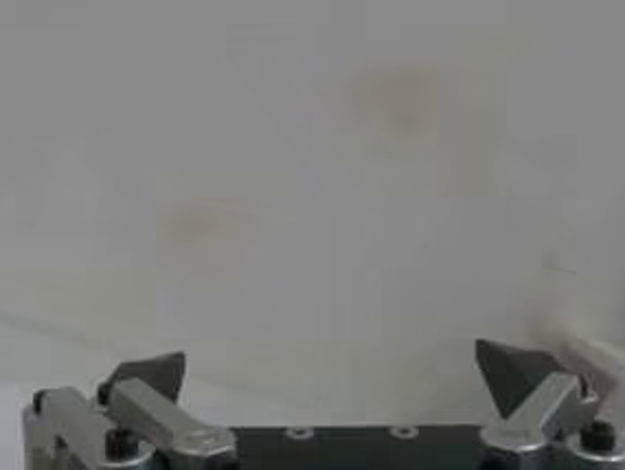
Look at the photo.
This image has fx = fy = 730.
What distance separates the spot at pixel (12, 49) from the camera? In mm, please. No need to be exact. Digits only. 648
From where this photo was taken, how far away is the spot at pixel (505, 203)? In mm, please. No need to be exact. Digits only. 721
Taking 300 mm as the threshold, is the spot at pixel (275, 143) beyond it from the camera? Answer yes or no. yes
